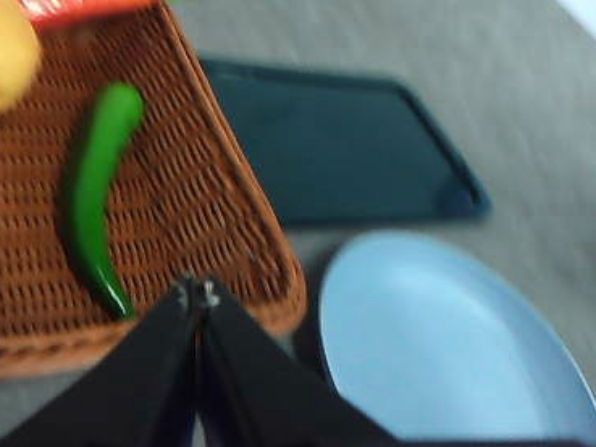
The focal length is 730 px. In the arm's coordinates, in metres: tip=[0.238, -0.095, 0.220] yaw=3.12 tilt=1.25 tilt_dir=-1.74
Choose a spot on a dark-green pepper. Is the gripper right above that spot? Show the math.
Dark-green pepper: at (92, 191)
Spot straight below the gripper: below the picture
Gap right in the picture ≈ 0.014 m
Gap up in the picture ≈ 0.196 m
Picture right, in the arm's axes = (cos(yaw), sin(yaw)) = (cos(3.12), sin(3.12)) = (-1.000, 0.022)
Picture up, in the arm's axes = (-sin(yaw), cos(yaw)) = (-0.022, -1.000)
Move = gap right × picture right + gap up × picture up = 0.014 × (-1.000, 0.022) + 0.196 × (-0.022, -1.000) = (-0.018, -0.196) m
Target = tip + move = (0.238, -0.095) + (-0.018, -0.196) = (0.220, -0.291) m
Distance to move = √((-0.018)² + (-0.196)²) = 0.197 m
Lined up (within 0.02 m)? 0.197 ≥ 0.02, so no
